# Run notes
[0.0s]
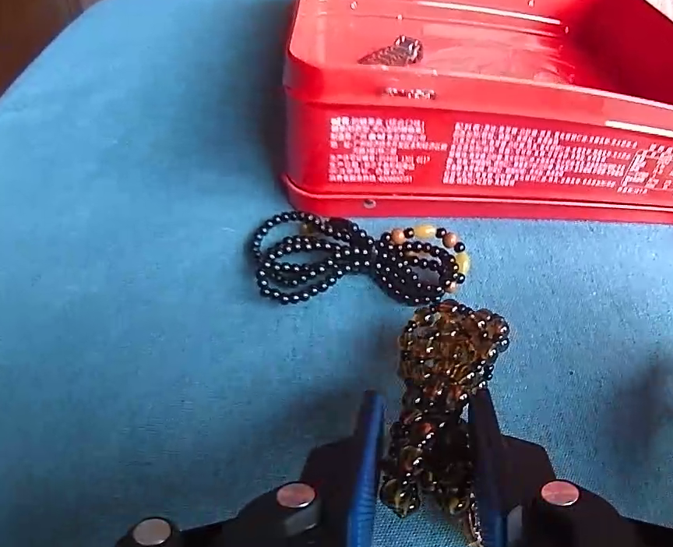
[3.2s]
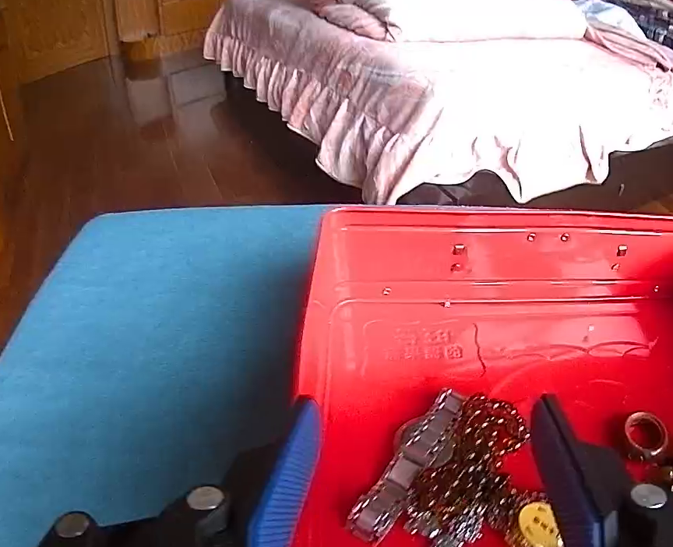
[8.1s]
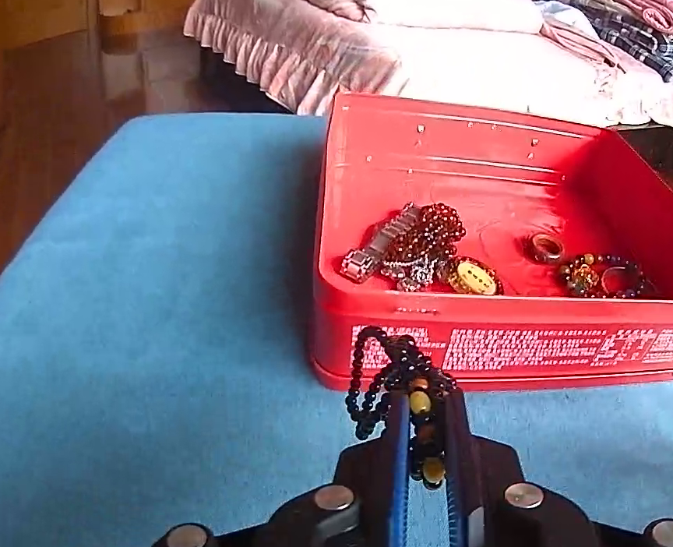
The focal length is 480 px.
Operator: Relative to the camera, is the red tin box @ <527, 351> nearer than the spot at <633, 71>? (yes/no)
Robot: Yes
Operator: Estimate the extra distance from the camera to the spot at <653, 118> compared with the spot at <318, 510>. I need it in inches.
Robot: 51.4
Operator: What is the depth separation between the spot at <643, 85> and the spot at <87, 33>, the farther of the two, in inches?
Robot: 65.6
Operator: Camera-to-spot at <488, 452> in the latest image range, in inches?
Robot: 3.4
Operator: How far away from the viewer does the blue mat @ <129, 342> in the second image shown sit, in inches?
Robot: 10.7
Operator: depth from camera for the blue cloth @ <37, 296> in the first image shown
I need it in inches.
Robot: 6.6
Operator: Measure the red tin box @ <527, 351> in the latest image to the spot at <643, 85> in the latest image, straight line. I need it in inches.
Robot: 60.9
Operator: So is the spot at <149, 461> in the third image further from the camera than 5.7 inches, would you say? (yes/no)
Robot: Yes
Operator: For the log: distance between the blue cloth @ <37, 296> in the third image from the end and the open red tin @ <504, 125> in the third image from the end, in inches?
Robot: 7.6
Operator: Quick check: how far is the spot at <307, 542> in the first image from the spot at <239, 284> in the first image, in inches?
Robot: 4.5
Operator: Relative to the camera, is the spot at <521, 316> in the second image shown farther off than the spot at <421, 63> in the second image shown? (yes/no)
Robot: No
